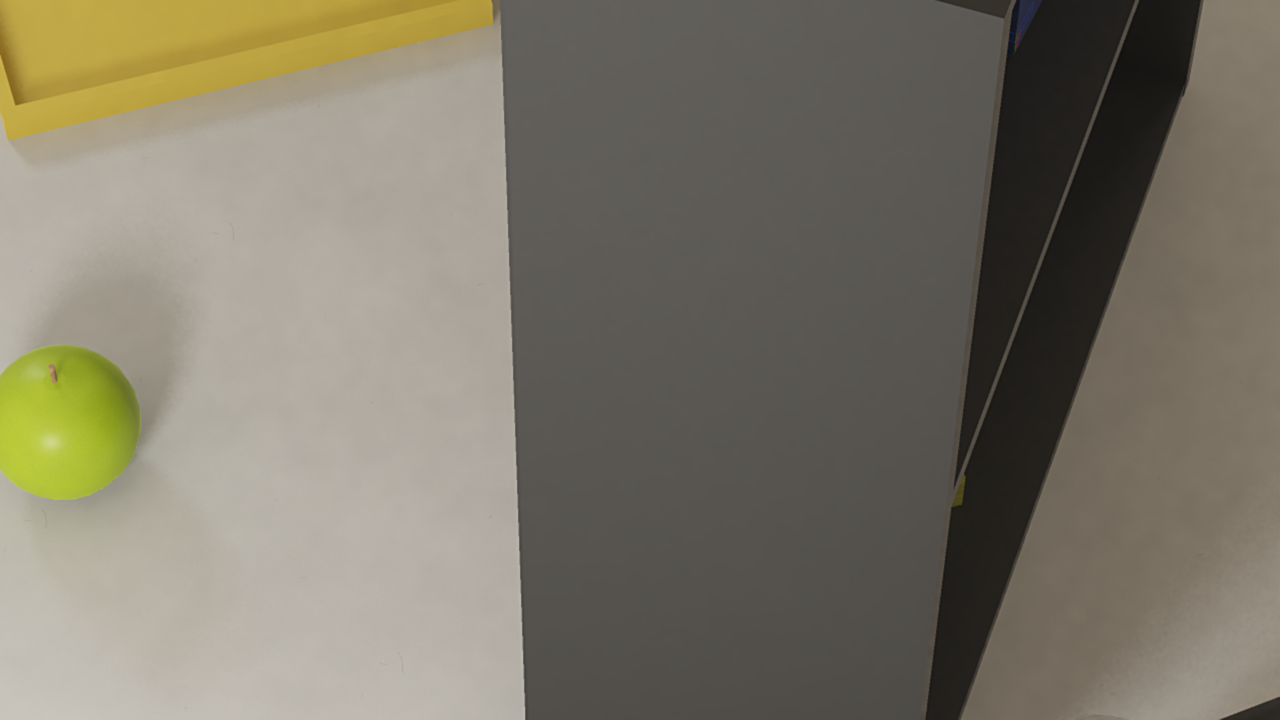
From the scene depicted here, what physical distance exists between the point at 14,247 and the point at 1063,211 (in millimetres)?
460

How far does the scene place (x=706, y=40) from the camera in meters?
1.212

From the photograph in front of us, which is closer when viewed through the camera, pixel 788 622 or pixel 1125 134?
pixel 788 622

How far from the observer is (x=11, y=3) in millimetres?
1852

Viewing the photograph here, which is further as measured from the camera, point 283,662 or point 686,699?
point 283,662

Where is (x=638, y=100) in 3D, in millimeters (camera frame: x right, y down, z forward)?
(0, -80, 1246)

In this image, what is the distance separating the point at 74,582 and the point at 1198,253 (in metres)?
0.508

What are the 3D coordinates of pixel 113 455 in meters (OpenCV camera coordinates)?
(-0.216, 0.039, 1.666)

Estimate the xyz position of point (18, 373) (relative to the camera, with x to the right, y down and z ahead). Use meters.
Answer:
(-0.255, 0.006, 1.666)

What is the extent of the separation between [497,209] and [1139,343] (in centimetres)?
28.7

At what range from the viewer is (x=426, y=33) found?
184.0 centimetres

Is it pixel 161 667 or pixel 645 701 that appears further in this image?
pixel 161 667

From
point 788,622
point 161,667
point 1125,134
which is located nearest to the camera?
point 788,622

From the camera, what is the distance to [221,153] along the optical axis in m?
1.805

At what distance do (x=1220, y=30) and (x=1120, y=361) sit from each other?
0.639 ft

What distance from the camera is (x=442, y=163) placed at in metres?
1.803

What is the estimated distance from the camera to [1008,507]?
5.530ft

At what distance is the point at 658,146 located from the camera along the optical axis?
126.1cm

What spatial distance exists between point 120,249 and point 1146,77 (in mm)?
464

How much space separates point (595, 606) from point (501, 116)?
0.384 meters

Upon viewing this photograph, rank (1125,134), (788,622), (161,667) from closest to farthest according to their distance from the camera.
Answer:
1. (788,622)
2. (161,667)
3. (1125,134)

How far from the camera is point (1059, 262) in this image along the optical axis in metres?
1.760

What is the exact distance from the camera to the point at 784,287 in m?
1.297
